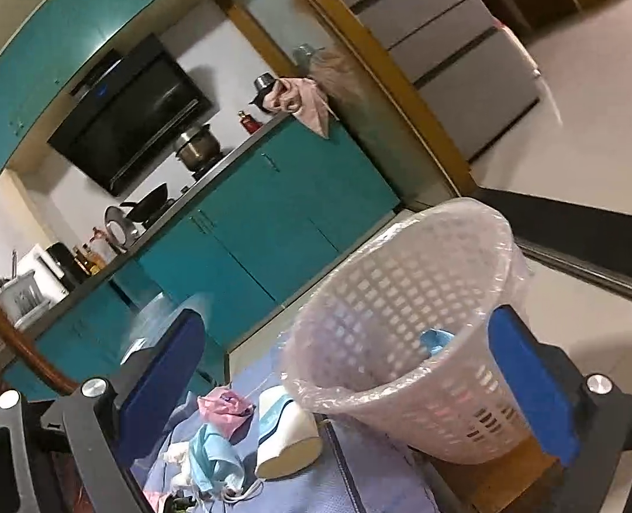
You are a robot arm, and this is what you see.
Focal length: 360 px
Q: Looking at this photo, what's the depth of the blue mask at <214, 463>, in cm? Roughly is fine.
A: approx. 32 centimetres
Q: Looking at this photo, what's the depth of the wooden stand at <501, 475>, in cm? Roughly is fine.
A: approx. 34 centimetres
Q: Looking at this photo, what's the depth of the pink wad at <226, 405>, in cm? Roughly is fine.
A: approx. 43 centimetres
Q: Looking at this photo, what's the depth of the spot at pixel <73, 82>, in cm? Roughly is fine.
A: approx. 157 centimetres
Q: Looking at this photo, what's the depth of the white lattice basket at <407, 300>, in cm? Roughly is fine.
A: approx. 51 centimetres
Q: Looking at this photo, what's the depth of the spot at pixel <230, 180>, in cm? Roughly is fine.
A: approx. 171 centimetres
